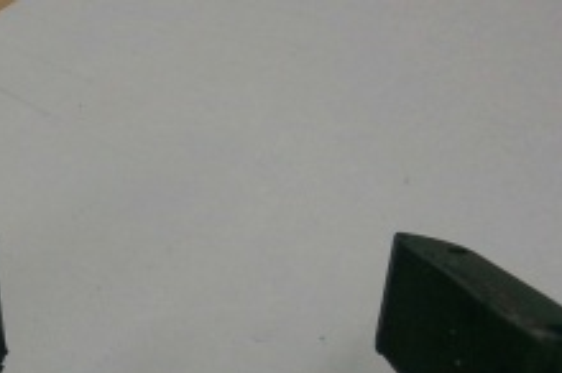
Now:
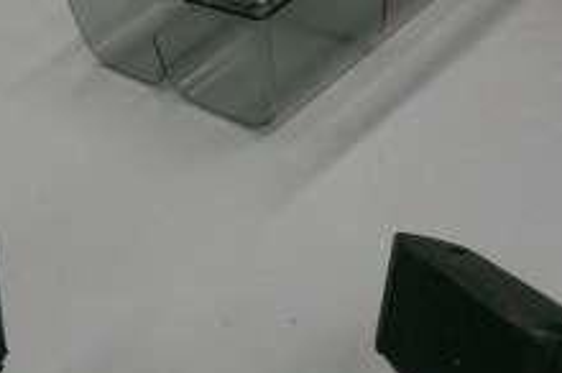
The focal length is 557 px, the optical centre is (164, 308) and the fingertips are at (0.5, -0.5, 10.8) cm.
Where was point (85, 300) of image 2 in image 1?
[115, 313]
